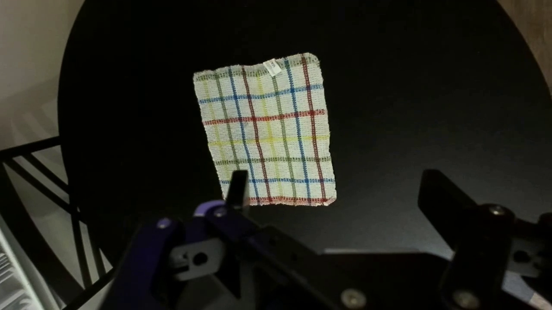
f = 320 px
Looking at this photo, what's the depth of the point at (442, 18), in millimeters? 462
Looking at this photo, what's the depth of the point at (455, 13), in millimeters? 454
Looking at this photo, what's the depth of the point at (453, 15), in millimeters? 456
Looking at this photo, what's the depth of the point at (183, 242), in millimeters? 110
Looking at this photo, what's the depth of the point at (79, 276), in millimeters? 863
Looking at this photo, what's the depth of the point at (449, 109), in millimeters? 498
